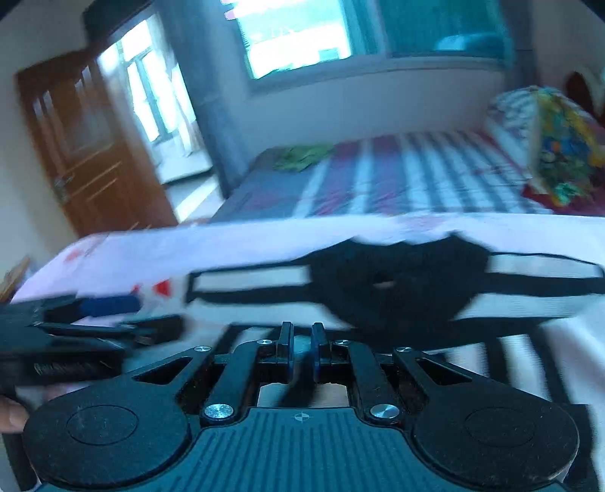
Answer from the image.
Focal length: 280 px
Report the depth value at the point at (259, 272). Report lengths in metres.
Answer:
about 0.263 metres
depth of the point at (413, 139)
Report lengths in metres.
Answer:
about 1.266 metres
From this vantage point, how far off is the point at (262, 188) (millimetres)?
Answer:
about 1124 millimetres
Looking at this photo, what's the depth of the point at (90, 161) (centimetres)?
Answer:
about 145.4 centimetres
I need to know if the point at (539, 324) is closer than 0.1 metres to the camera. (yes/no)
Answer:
no
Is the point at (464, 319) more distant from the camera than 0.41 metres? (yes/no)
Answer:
no
